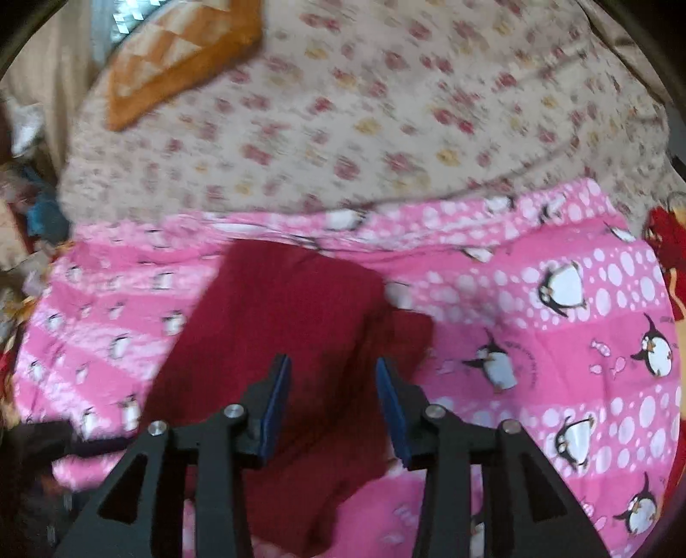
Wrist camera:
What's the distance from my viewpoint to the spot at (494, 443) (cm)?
Approximately 6.2 cm.
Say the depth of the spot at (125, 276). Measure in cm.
It's about 43.4 cm away.
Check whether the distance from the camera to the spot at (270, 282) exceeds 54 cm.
no
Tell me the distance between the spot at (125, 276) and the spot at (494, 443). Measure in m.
That's roughly 0.622 m.
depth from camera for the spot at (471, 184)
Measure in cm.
About 24.1 cm from the camera.
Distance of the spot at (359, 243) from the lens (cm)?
Approximately 29.2 cm.
